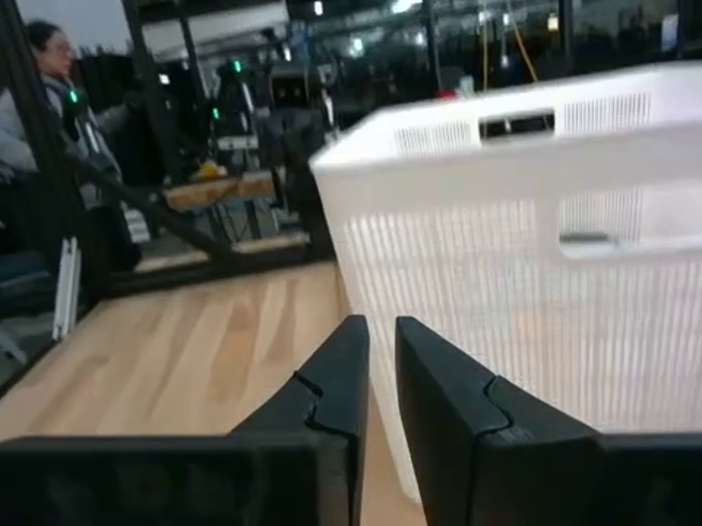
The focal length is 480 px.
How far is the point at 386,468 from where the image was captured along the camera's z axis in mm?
328

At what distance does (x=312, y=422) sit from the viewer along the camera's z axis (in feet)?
0.199

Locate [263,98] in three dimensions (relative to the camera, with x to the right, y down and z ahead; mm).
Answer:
(-107, -203, 583)

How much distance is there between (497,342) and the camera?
22.8 cm

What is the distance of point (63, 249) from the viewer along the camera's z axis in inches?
27.71

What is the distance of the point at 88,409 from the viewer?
0.457 meters

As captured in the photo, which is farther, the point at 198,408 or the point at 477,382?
the point at 198,408

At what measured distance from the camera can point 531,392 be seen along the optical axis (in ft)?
0.779

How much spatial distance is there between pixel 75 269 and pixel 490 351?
671 mm

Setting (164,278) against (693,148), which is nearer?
(693,148)

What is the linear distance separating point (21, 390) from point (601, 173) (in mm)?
594

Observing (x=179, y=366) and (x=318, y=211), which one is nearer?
(x=179, y=366)

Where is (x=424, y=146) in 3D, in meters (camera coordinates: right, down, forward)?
(0.081, -0.128, 0.525)

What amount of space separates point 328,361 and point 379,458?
28.7 cm

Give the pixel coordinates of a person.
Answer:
[9,129]

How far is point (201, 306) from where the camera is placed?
66.6 centimetres

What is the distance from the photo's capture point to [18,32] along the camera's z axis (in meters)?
0.627

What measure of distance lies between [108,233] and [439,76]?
12.040 feet
